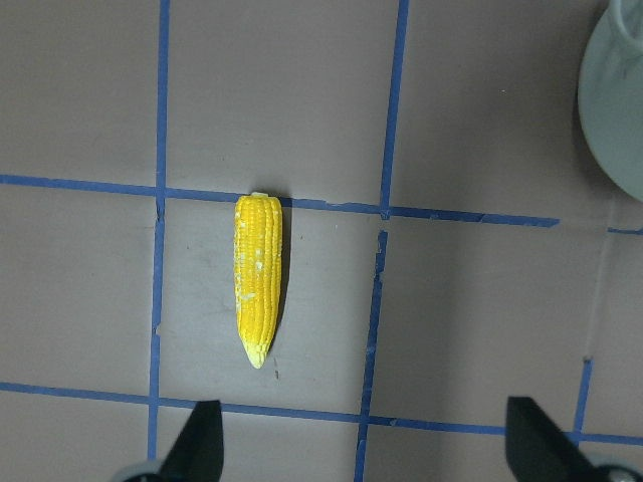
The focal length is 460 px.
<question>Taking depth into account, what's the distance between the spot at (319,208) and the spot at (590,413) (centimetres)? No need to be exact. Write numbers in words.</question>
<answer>Thirty-eight centimetres.</answer>
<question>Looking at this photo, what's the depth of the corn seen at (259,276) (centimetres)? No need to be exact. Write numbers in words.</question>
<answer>Forty-eight centimetres.</answer>
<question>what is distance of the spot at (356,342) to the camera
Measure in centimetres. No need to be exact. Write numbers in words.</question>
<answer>Fifty-one centimetres.</answer>
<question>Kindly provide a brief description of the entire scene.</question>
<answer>An ear of yellow corn lies on a grey surface marked with a grid of blue lines. A pale, rounded object is partly visible at the upper right, and dark gripper fingers appear along the bottom edge.</answer>
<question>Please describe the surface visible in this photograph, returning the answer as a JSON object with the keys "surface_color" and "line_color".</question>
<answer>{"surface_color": "grey", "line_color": "blue"}</answer>
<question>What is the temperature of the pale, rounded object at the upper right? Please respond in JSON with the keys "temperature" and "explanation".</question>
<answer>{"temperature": null, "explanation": "The temperature of the object cannot be determined from a photograph."}</answer>
